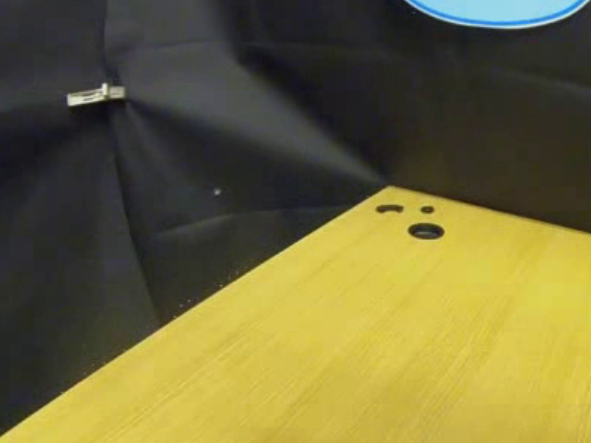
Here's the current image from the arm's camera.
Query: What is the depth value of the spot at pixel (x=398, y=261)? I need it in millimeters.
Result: 617 mm
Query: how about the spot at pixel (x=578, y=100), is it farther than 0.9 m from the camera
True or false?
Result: false
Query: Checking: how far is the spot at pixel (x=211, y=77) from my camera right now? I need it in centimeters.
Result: 80.8 cm
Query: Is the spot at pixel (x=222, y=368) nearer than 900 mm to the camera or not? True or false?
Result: true
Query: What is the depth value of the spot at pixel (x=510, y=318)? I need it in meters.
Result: 0.481 m
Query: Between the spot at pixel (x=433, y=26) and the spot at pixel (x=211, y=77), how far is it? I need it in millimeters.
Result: 394 mm
